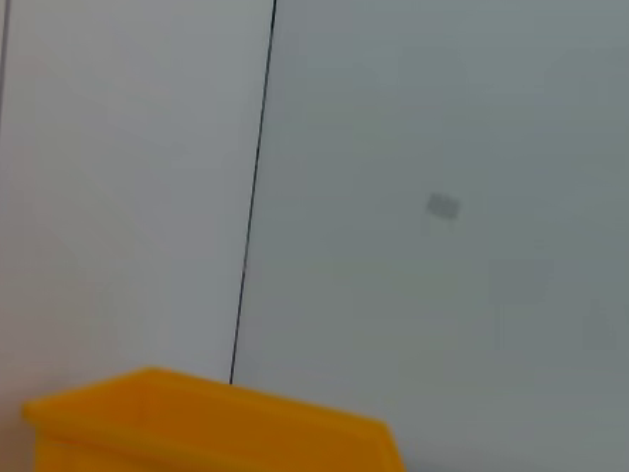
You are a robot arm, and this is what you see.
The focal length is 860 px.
Question: Of the point at column 81, row 237 and the point at column 455, row 48, which one is farther from the camera? Answer in a sentence.
Answer: The point at column 455, row 48 is deeper.

Question: How much distance separates the camera from the point at column 557, row 469, in meters? A rough figure will do. Tell me briefly.
Answer: Close to 0.82 m.

Question: depth of the point at column 186, row 265
(Unit: meters) A rough figure will do. Tell me briefly.
Answer: Approximately 0.78 m.

